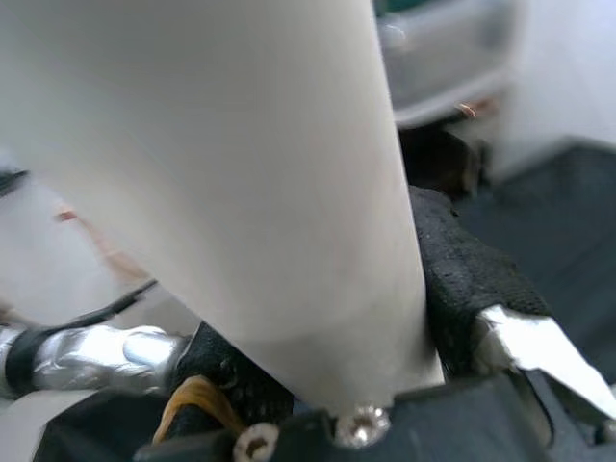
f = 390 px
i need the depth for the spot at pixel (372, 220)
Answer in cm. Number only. 6.3
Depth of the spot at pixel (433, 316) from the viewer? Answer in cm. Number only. 6.4
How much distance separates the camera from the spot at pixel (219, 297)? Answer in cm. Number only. 6.4
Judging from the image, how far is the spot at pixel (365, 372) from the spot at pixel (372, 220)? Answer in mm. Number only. 26
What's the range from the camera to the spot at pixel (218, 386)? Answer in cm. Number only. 6.4
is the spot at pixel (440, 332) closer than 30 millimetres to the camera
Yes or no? no
